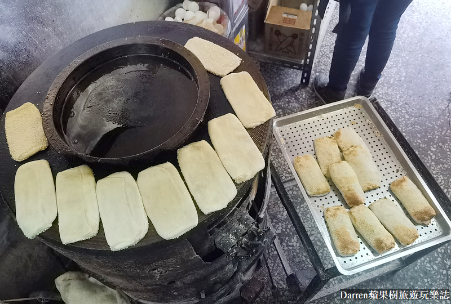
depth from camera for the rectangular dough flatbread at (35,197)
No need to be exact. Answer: 31 in
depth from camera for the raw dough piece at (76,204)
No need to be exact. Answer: 31 in
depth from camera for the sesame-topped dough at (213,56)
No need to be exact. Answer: 37 in
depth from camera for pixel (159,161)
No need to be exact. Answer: 32 in
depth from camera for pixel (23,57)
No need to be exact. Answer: 42 in
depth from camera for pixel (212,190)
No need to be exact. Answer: 31 in
